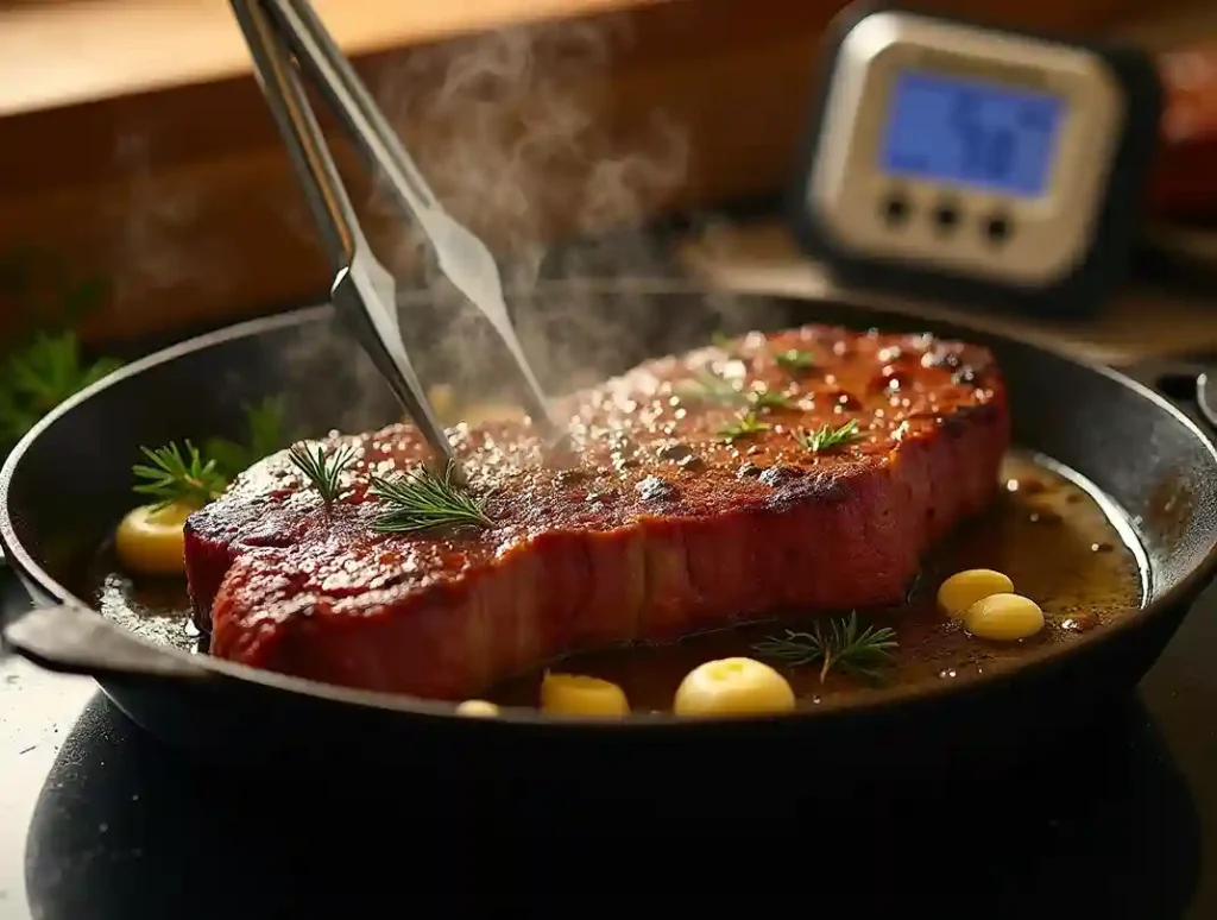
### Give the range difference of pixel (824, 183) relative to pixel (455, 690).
0.309 m

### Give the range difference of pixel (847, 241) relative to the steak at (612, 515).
0.278 m

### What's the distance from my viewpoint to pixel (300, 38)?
0.612 m

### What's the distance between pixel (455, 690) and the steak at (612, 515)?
0.059 m

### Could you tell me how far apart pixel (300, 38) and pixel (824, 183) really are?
0.307 m

